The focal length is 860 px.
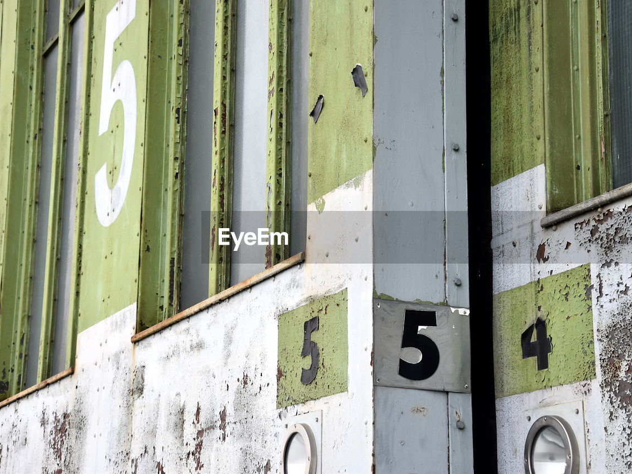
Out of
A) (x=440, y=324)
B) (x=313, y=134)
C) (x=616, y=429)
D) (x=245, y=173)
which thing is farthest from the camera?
(x=245, y=173)

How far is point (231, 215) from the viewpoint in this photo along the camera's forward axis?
4.52 metres

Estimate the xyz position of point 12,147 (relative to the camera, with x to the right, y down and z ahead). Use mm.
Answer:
(-2792, -819, 7880)

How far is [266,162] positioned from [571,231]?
1.78 m

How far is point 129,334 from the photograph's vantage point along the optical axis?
16.7 feet

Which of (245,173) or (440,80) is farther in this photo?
(245,173)

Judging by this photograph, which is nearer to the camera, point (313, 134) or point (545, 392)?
point (545, 392)

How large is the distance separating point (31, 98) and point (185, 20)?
3.34 m

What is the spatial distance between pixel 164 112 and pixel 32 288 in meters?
2.99

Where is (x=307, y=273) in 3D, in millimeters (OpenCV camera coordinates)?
(-34, 150, 3488)

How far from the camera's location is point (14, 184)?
7853 mm

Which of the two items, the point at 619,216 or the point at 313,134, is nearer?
the point at 619,216

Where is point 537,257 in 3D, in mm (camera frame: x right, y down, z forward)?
(768, 72, 2980)

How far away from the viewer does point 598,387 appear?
2633mm

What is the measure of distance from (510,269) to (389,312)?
482 millimetres

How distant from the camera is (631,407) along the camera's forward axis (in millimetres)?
2511

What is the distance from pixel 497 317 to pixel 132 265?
2.70m

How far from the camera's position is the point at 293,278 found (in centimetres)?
359

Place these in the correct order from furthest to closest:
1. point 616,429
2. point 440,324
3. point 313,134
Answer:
point 313,134, point 440,324, point 616,429

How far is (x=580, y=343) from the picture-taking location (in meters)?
2.73

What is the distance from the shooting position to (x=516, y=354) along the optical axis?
9.86 feet

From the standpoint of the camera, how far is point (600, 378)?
263cm

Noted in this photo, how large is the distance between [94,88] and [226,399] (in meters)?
3.25
